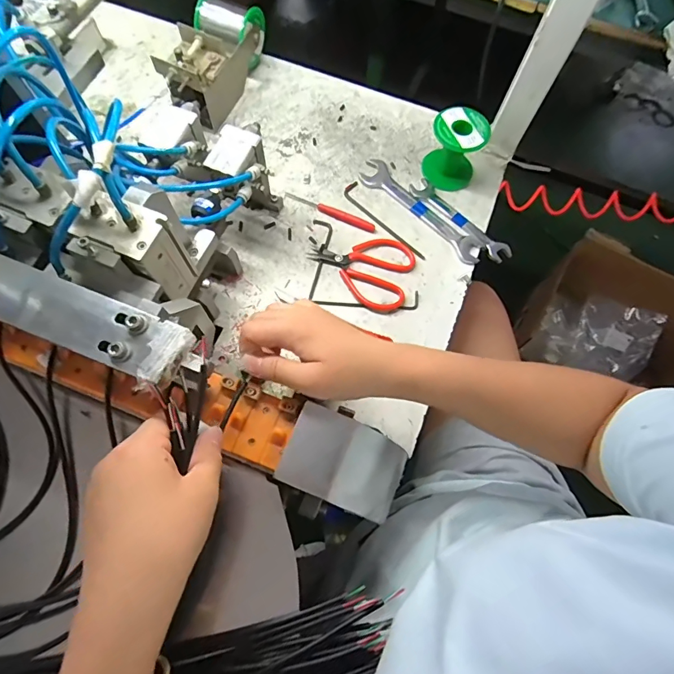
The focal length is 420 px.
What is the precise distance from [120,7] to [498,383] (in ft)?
2.594

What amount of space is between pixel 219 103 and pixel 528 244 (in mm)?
1100

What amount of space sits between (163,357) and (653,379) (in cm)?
130.2

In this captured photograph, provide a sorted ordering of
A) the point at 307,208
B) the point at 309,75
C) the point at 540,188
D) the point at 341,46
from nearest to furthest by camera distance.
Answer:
the point at 307,208 → the point at 309,75 → the point at 540,188 → the point at 341,46

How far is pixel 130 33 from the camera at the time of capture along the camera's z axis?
654 mm

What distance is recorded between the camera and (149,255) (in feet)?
1.050

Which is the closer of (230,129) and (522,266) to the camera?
(230,129)

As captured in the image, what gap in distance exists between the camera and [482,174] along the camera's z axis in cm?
58.4

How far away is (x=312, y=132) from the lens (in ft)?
1.959

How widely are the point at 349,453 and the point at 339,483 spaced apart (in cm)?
2.2

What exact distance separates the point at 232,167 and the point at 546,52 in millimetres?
363

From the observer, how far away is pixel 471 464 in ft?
1.778

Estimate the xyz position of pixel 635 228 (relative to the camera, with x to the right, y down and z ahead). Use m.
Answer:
(0.966, -0.351, 1.369)

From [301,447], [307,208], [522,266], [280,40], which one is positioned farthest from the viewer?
[280,40]

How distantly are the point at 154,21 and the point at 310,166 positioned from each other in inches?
14.92

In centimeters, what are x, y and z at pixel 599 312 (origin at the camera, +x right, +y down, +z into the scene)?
(64.5, -6.0, 104.1)

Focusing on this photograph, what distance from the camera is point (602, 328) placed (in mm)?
1031

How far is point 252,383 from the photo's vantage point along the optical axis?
33.0cm

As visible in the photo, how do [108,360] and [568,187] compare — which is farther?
[568,187]

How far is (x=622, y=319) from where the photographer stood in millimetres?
1051

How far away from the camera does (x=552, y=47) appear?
0.455 metres

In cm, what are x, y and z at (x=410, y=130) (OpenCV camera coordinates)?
(10.6, -29.6, 60.7)
